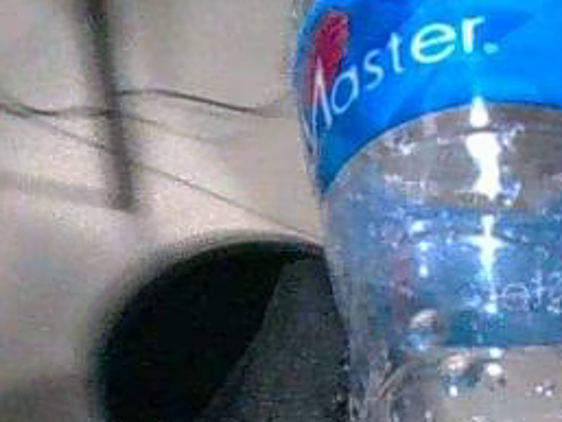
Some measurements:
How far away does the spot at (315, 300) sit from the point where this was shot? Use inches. 3.4 inches
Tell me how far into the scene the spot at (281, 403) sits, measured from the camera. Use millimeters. 71 millimeters
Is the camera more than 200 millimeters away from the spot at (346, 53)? no
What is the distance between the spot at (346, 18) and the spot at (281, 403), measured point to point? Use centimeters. 4.5 centimeters
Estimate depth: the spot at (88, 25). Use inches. 33.2 inches
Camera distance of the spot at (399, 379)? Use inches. 2.9 inches
